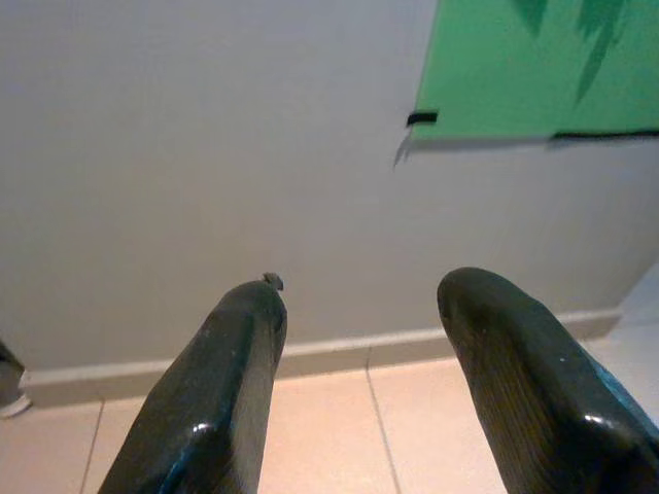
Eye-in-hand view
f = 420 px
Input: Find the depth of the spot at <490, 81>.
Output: Somewhere near 473 millimetres.
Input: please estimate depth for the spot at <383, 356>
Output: Approximately 867 millimetres.
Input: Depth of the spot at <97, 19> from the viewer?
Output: Around 381 millimetres.
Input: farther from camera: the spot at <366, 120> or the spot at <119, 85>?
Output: It would be the spot at <366, 120>.
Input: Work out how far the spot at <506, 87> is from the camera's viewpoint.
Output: Depth: 481 millimetres.
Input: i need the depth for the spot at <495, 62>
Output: Around 457 millimetres.
